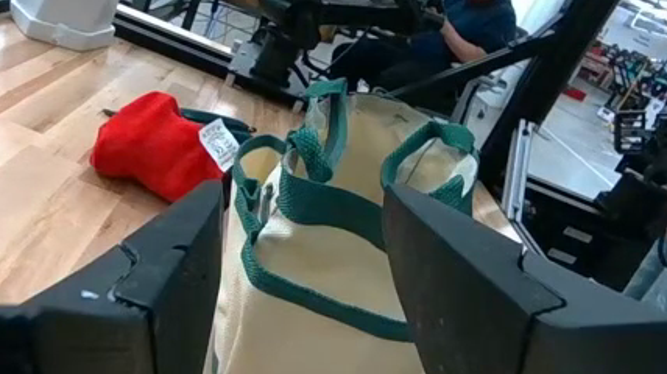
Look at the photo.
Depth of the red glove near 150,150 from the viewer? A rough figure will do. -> 40 cm.
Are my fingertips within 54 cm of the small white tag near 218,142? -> Yes.
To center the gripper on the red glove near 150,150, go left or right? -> Left.
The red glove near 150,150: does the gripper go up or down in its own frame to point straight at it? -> Down.
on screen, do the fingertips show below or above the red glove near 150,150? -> Below.
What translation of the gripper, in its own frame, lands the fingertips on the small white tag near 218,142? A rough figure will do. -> Left by 4 cm, down by 9 cm and forward by 27 cm.
